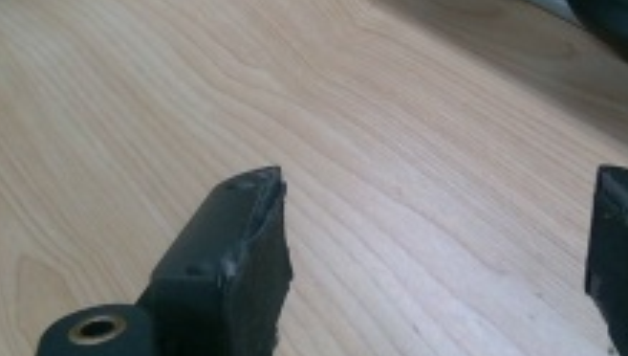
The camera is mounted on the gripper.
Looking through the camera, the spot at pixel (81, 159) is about 11.7in away.
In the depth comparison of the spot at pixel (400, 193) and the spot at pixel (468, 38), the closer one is the spot at pixel (400, 193).
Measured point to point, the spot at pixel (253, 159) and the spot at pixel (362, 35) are 3.2in apart.
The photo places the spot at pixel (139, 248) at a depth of 10.1in.
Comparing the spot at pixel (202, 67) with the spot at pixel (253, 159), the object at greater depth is the spot at pixel (202, 67).
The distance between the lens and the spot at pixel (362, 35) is 11.5in.
